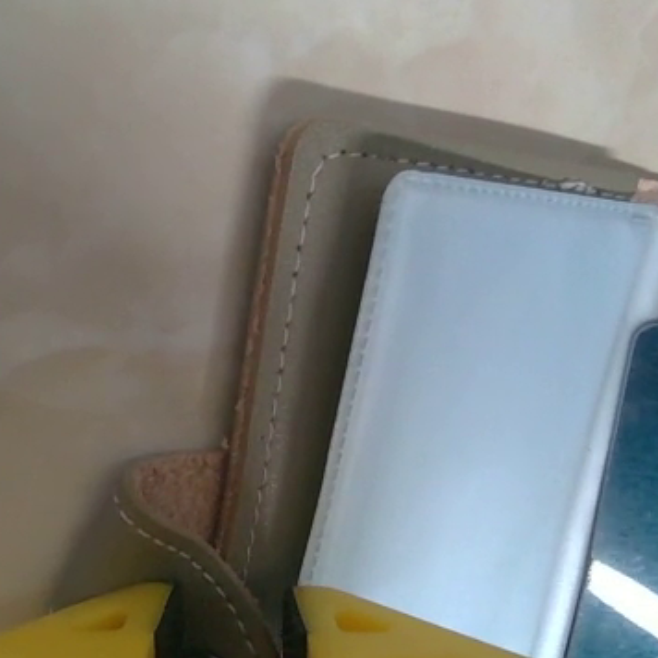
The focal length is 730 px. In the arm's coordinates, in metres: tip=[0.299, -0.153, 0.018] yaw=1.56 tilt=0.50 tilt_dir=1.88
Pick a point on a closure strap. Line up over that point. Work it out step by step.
Closure strap: at (202, 542)
Spot straight below the gripper: (232, 619)
Offset right in the image ~ -0.004 m
Offset up in the image ~ 0.013 m
Image right, in the arm's axes = (cos(yaw), sin(yaw)) = (cos(1.56), sin(1.56)) = (0.011, 1.000)
Image up, in the arm's axes = (-sin(yaw), cos(yaw)) = (-1.000, 0.011)
Move = offset right * image right + offset up * image up = -0.004 * (0.011, 1.000) + 0.013 * (-1.000, 0.011) = (-0.013, -0.004) m
Goal = tip + move = (0.299, -0.153) + (-0.013, -0.004) = (0.286, -0.157) m
Length of the move = sqrt((-0.013)**2 + (-0.004)**2) = 0.014 m
Lined up before moving (within 0.02 m)? 0.014 < 0.02, so yes
